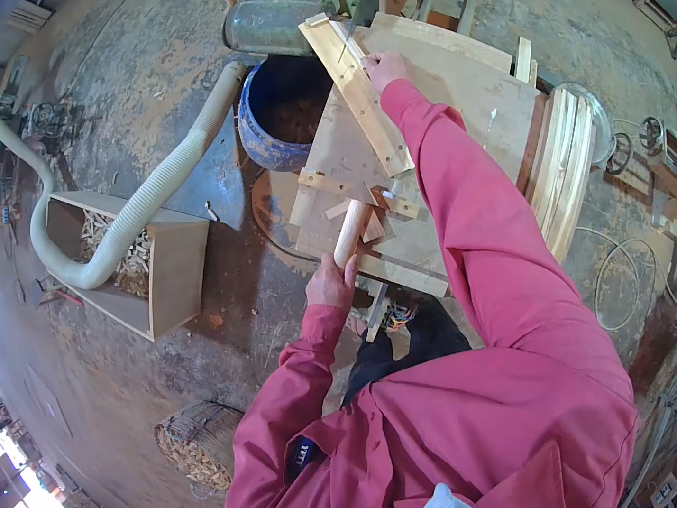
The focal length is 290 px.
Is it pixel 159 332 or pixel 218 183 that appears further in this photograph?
pixel 218 183

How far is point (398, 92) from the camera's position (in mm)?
420

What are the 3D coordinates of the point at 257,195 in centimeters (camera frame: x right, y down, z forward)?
(-42.0, -30.5, 146.7)

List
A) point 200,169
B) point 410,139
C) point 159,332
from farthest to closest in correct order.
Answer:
1. point 200,169
2. point 159,332
3. point 410,139

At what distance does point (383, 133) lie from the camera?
0.533 m

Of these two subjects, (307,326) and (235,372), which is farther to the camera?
(235,372)

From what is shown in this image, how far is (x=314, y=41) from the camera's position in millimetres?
514

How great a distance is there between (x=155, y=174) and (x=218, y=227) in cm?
56.2

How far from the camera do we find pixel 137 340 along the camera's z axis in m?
1.784

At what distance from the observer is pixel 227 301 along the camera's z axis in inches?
63.15

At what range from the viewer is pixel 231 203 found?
59.22 inches

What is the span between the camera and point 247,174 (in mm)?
1474

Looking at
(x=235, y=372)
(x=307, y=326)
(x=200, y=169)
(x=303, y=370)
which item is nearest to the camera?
(x=303, y=370)

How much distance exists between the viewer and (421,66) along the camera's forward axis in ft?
1.679

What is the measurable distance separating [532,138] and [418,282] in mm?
415

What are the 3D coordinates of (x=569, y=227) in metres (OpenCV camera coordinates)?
(0.496, -0.063, 0.484)

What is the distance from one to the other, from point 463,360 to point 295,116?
1.243 meters

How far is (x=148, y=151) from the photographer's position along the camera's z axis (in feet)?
5.159

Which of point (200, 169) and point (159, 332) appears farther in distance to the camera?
point (200, 169)

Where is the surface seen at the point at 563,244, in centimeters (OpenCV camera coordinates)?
(47.5, -2.6, 48.7)

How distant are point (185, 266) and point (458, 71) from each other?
136.6 cm

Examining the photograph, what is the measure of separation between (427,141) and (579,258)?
156.6 cm

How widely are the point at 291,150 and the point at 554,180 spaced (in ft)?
2.304
